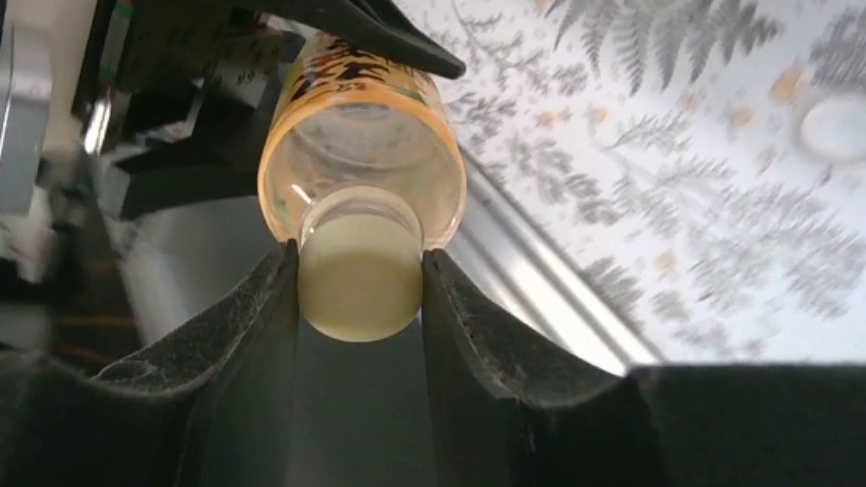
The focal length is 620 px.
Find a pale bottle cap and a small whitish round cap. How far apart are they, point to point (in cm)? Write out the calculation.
Pale bottle cap: pixel (361, 267), depth ≈ 13.4 cm
Small whitish round cap: pixel (830, 128), depth ≈ 32.1 cm
Offset across the image ≈ 25.0 cm
Depth offset = 32.1 − 13.4 = 18.7 cm
Distance = √(offset across the image² + depth offset²) = √(25.0² + 18.7²) = 31.2 cm
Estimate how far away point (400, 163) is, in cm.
16.9
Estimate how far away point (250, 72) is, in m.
0.265
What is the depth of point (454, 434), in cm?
8.9
